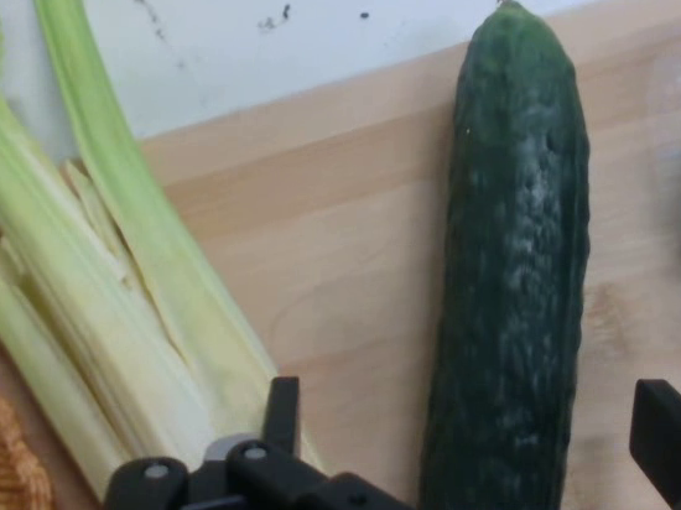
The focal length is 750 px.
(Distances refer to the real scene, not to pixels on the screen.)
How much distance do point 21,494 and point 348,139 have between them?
0.145 meters

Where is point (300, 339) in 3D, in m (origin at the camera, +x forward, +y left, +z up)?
(0.238, 0.013, -0.027)

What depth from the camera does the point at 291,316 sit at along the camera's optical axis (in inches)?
9.45

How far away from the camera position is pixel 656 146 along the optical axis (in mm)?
236

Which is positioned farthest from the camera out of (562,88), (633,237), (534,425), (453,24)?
(453,24)

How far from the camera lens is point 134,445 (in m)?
0.198

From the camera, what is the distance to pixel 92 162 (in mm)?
246

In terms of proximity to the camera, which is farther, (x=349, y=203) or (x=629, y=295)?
(x=349, y=203)

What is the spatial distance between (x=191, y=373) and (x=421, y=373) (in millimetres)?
70

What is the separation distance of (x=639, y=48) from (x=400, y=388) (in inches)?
5.27

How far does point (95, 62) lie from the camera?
26.8 centimetres

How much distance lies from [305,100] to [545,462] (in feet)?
0.470

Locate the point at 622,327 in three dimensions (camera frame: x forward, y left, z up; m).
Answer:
(0.223, -0.083, -0.021)

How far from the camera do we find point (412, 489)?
22.1 centimetres

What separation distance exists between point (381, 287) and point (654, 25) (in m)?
0.123

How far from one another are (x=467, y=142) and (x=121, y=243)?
0.109 meters

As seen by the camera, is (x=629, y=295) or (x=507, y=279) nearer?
(x=507, y=279)

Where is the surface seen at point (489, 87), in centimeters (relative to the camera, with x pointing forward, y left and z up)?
(21.1, -4.2, 4.7)

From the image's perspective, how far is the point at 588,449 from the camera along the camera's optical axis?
0.216 m

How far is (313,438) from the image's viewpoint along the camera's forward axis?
22.8 cm

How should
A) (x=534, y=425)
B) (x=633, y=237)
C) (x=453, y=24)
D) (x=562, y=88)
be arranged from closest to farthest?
(x=534, y=425)
(x=562, y=88)
(x=633, y=237)
(x=453, y=24)

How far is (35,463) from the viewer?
204mm

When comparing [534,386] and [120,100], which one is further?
[120,100]
